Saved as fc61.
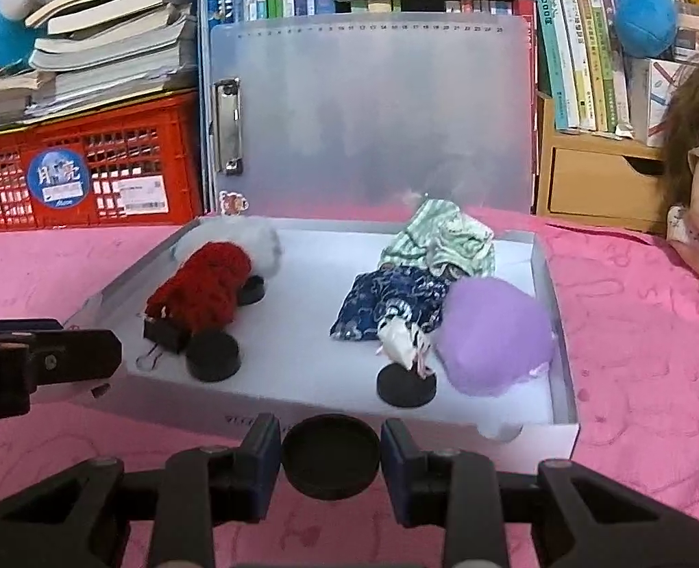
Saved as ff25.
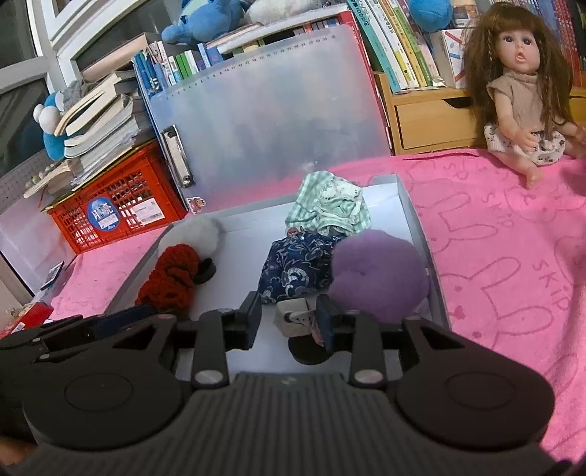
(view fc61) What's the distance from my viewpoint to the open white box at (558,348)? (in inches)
10.5

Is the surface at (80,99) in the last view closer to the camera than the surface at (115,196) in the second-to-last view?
yes

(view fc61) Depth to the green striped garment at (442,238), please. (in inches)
13.2

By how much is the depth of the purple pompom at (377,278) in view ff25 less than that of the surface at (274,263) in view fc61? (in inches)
10.2

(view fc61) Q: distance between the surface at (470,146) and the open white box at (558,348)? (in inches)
11.0

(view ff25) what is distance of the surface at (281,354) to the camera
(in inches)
7.0

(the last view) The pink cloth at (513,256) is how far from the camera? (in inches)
6.7

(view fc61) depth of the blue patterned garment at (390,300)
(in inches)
12.5

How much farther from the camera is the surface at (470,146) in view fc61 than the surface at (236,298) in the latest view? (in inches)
9.8

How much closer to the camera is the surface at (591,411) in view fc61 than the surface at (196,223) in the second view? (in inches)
1.8

